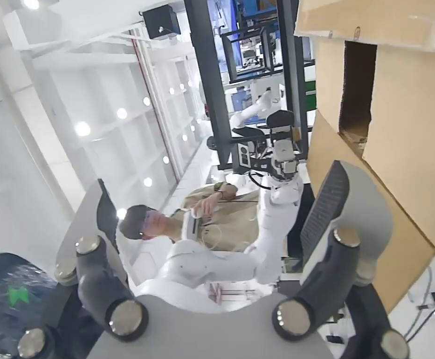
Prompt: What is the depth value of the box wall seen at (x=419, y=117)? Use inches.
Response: 4.7 in.

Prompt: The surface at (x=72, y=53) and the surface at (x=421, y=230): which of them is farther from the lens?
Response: The surface at (x=72, y=53).

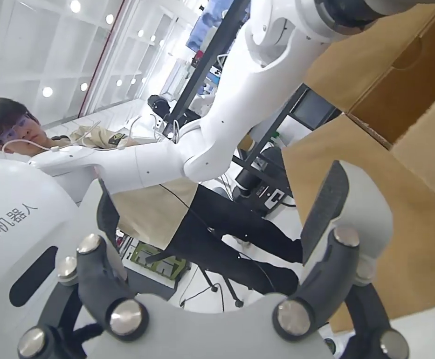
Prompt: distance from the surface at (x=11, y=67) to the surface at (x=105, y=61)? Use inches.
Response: 64.2 in.

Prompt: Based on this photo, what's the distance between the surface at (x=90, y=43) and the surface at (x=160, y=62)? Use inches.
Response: 59.4 in.

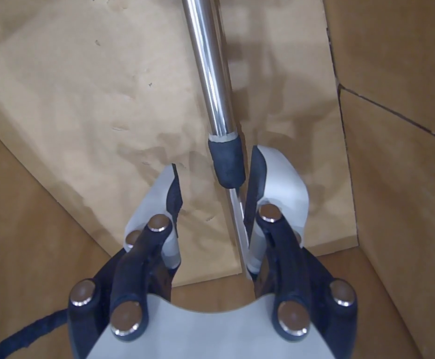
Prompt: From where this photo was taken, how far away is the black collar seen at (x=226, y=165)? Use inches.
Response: 5.5 in.

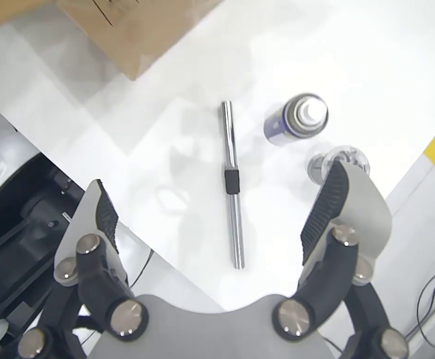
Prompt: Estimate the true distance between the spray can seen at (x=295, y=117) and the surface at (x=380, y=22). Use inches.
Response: 9.9 in.

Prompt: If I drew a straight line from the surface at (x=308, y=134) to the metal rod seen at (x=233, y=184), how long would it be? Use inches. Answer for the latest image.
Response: 4.7 in.

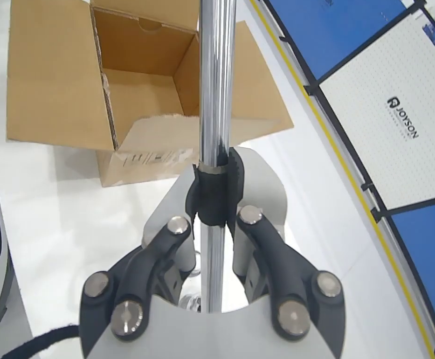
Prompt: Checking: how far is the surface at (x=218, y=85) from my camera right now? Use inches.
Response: 4.2 in.

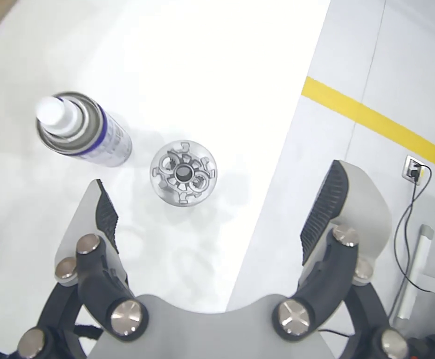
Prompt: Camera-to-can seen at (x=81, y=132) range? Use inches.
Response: 5.5 in.

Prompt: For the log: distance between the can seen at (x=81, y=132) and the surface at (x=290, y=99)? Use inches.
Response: 8.8 in.

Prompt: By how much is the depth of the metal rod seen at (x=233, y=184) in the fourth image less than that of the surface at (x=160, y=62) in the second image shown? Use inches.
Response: 185.3 in.

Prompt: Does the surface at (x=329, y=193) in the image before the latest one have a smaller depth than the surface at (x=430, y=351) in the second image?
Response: No.

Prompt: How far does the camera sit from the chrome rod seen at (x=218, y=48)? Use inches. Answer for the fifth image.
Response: 3.9 in.

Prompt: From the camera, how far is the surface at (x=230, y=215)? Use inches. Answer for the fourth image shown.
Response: 12.4 in.

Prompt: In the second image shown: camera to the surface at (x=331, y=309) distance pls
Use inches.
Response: 2.5 in.

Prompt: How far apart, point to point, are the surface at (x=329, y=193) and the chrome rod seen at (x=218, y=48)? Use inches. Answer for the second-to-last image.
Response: 83.6 in.

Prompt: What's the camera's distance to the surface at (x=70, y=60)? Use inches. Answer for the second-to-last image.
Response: 12.1 in.

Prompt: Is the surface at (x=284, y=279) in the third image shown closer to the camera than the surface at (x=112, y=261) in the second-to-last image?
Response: Yes.

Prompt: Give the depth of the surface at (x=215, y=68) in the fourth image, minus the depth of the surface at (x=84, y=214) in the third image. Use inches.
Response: 4.1 in.

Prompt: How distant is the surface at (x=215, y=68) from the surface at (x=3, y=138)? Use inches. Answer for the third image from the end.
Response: 26.5 in.

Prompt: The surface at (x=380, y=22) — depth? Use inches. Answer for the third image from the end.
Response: 11.3 in.

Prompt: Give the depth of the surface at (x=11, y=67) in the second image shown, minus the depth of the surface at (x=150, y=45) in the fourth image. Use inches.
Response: 105.1 in.

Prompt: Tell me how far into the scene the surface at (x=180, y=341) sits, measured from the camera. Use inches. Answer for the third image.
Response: 2.2 in.

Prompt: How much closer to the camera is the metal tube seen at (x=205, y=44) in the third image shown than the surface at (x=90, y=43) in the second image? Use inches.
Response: 151.1 in.

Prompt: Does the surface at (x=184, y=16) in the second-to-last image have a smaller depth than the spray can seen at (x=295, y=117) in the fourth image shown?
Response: No.

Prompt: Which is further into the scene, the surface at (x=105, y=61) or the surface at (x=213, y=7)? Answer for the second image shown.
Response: The surface at (x=105, y=61).

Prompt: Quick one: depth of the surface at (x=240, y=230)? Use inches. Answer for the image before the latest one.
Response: 3.4 in.

